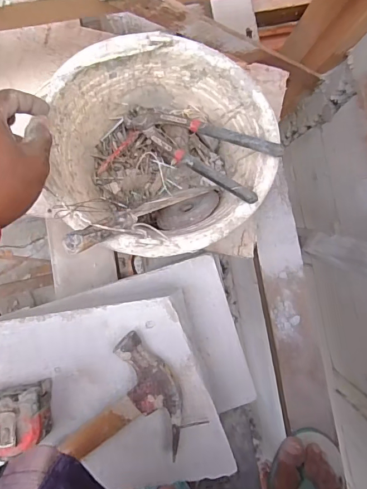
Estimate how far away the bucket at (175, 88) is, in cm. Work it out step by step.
Edges: (53, 139), (280, 139)
Actual size ≈ 26.5 cm
Apparent size = 280 − 53 = 227 px
Focal length ≈ 390 px
Depth = focal length × actual size / apparent size = 390 × 26.5 / 227 = 45.5 cm
